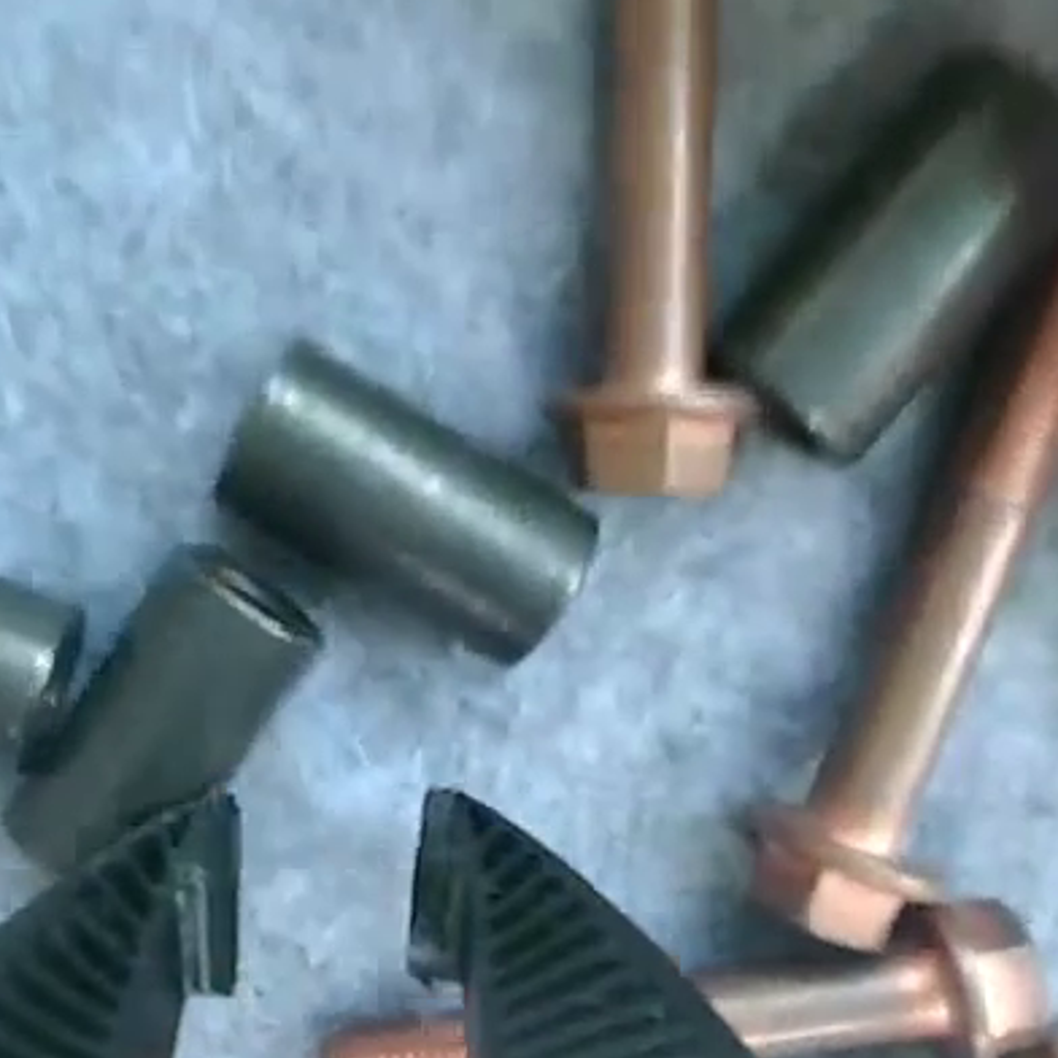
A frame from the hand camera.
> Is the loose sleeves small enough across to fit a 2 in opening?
yes
